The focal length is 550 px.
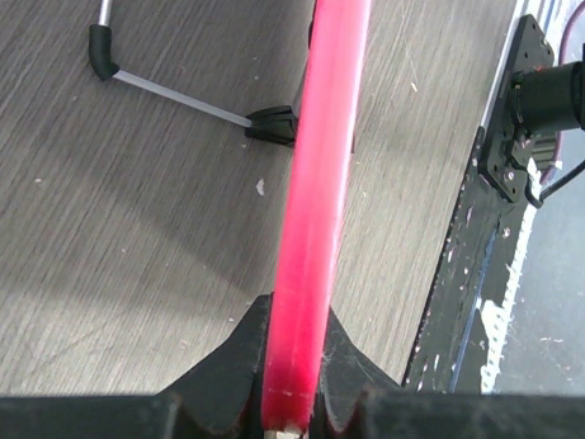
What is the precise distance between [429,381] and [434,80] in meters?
0.254

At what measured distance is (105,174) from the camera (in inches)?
10.93

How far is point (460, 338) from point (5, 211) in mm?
379

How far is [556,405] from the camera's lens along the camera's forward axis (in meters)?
0.034

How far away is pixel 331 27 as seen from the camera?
7.5 cm

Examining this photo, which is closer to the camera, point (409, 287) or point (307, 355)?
point (307, 355)

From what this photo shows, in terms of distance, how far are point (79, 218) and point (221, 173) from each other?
88 mm

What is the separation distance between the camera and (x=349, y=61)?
0.075 meters

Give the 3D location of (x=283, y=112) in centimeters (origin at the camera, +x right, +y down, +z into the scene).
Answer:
(-0.5, -6.8, 35.4)

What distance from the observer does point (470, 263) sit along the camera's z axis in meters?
0.496

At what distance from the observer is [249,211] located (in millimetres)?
336

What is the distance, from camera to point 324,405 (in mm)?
74

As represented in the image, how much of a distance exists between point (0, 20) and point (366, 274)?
274 millimetres

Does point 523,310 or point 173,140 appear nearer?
point 173,140

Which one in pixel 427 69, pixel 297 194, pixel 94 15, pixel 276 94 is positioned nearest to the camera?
pixel 297 194

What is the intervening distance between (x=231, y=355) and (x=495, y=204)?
1.574 ft

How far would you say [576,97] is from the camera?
1.630 feet

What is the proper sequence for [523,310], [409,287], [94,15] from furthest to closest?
[523,310] > [409,287] > [94,15]

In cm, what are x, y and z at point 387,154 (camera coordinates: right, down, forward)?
(7.4, -5.0, 42.8)

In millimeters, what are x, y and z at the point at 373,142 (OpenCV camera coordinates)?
(61, -57, 416)

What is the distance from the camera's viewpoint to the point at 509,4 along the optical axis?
56.9cm

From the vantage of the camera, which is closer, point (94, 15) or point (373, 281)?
point (94, 15)

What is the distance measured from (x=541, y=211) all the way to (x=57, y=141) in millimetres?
508
